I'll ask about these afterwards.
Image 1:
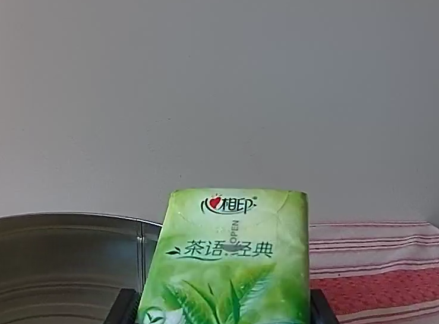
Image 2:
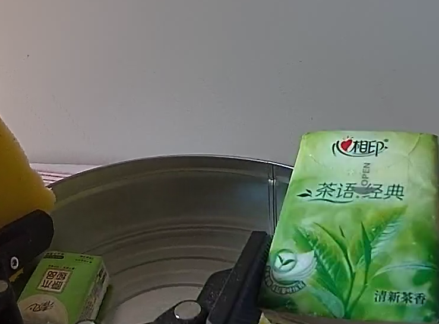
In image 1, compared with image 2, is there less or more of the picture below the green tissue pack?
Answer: less
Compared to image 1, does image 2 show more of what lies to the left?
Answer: yes
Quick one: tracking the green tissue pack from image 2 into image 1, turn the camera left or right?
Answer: left
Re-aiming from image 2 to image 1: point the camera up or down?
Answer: up
